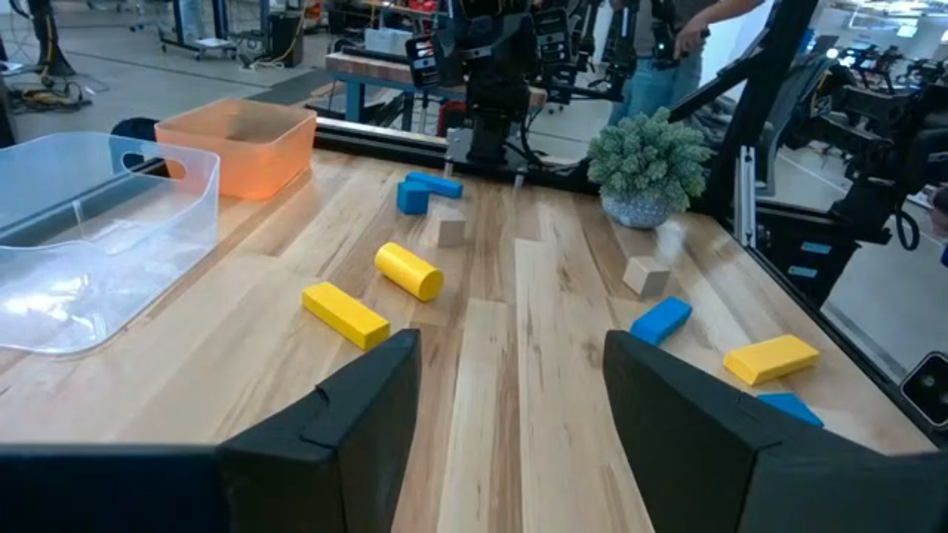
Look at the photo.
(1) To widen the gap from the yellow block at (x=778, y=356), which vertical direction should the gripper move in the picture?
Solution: up
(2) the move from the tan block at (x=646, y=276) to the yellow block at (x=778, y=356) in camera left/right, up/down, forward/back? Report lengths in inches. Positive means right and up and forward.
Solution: (+3.4, -2.6, -3.0)
